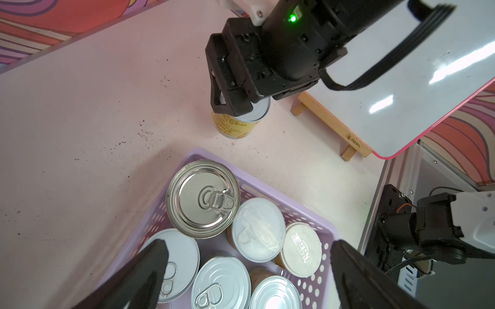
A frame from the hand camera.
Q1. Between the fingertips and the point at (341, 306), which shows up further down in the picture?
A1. the point at (341, 306)

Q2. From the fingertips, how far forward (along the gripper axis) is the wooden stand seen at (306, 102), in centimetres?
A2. 33

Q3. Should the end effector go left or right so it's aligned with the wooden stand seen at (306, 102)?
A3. right

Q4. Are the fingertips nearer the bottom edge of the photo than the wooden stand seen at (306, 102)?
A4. yes

